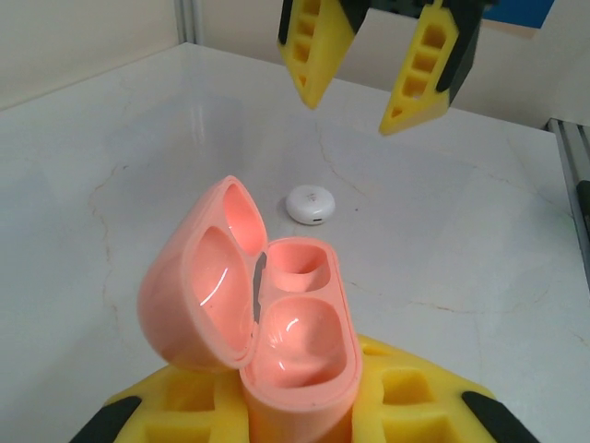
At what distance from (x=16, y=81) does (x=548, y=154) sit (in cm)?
76.8

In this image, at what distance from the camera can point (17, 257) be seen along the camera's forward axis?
0.977 ft

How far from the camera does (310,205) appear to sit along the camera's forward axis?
0.351 m

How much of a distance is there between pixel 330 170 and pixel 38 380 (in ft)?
1.093

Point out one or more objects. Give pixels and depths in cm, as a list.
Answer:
- salmon-pink plastic charging case (295, 341): 7.5 cm

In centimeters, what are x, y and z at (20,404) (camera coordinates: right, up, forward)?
(-16.6, -11.1, 21.7)

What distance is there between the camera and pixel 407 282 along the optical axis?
313 millimetres

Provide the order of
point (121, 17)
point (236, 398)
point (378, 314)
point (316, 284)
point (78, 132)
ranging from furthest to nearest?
point (121, 17), point (78, 132), point (378, 314), point (316, 284), point (236, 398)

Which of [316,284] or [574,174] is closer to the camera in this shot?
[316,284]

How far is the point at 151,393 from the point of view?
6.5 centimetres

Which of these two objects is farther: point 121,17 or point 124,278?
point 121,17

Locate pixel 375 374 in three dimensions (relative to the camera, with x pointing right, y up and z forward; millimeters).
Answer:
(15, -29, 69)

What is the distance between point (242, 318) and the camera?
7.1 cm

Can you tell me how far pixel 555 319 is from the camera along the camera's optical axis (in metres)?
0.296

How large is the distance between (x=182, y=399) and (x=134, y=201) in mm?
330

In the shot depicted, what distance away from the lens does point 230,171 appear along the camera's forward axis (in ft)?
1.365

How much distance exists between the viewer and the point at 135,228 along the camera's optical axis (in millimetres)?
335

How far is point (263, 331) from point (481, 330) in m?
0.268
